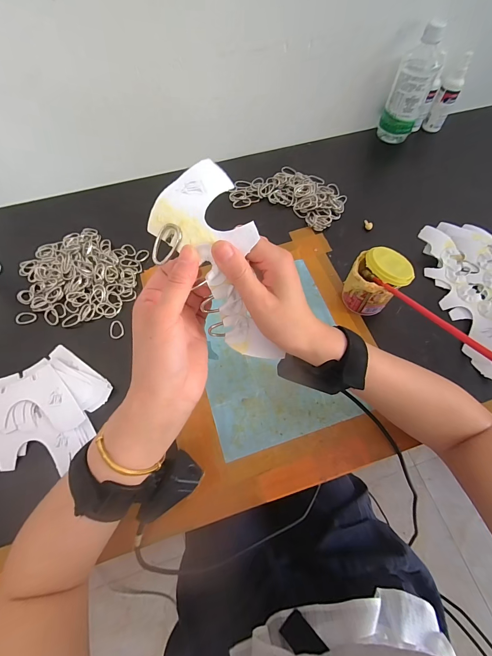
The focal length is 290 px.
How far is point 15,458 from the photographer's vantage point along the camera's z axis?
0.362 metres

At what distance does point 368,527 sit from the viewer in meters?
0.479

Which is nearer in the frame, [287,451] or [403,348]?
[287,451]

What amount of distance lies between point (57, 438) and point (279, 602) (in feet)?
1.224

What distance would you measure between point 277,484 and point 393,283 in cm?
28.0

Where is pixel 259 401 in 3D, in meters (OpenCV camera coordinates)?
(0.019, 0.095, 0.385)

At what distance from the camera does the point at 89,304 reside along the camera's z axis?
1.475 feet

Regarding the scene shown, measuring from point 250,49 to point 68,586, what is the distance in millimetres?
706

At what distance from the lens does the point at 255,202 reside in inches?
21.18

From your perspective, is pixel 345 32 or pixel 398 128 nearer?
pixel 345 32

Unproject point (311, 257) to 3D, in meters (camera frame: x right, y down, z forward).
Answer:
(0.110, -0.117, 0.482)

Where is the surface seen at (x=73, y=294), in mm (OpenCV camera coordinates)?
(-265, -53, 455)

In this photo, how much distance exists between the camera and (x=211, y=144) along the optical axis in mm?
553

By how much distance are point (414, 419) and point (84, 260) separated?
498 mm

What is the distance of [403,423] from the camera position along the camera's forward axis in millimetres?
311

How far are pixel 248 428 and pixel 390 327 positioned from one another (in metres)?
0.258

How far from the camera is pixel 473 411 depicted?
28.9 cm

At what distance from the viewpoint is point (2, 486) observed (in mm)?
361

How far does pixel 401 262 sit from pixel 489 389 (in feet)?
0.664

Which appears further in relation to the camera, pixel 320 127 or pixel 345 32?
pixel 320 127

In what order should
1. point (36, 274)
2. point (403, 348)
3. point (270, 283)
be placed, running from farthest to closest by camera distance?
point (36, 274)
point (403, 348)
point (270, 283)

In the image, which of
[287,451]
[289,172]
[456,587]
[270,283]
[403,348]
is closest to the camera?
[270,283]

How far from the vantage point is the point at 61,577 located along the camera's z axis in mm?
255
